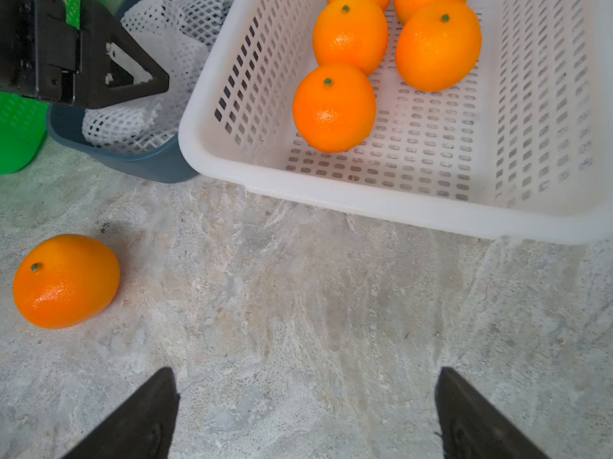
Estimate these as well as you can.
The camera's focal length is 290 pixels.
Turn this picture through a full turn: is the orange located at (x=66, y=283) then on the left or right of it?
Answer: left
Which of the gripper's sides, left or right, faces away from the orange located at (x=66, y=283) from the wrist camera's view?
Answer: right
